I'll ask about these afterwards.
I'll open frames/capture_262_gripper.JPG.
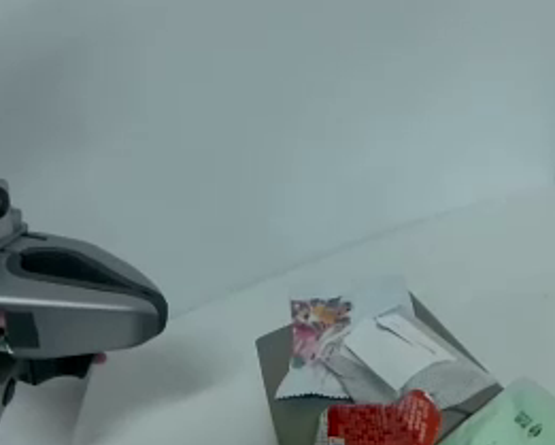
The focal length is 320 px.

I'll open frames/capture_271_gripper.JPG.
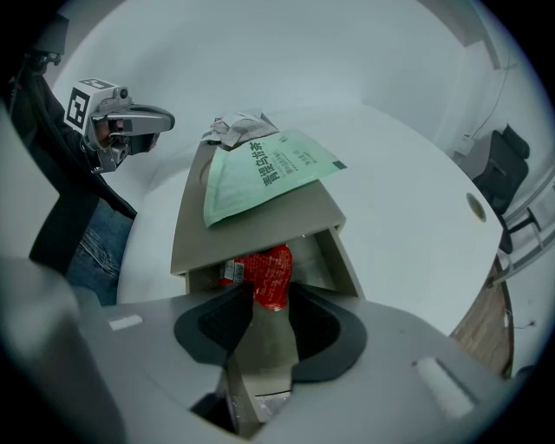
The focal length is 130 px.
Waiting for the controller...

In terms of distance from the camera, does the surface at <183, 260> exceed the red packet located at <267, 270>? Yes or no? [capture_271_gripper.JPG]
no
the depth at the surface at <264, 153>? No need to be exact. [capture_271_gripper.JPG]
0.11 m, roughly.
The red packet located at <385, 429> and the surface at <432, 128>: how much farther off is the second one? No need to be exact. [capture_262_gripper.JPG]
0.32 m, approximately.
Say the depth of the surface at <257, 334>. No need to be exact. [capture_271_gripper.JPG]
Roughly 0.10 m from the viewpoint.
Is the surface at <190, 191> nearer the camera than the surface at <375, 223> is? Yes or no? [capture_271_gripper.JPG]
yes
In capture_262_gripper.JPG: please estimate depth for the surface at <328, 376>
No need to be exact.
Approximately 0.16 m.
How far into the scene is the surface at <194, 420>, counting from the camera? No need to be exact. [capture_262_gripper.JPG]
I'd say 0.27 m.
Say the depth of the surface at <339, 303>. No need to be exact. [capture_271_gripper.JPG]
0.06 m.
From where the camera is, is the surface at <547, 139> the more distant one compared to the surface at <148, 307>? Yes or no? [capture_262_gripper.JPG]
yes
